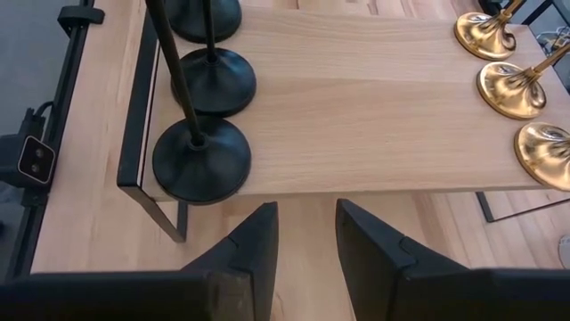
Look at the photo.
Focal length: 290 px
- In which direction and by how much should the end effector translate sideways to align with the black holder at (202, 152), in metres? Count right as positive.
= -0.063
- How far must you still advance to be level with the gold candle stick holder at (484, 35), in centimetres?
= 23.2
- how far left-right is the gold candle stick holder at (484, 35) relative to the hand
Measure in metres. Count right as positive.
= 0.199
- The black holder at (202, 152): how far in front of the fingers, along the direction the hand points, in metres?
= 0.081
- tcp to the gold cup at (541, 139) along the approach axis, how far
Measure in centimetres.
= 14.5
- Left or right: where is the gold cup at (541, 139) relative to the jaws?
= right
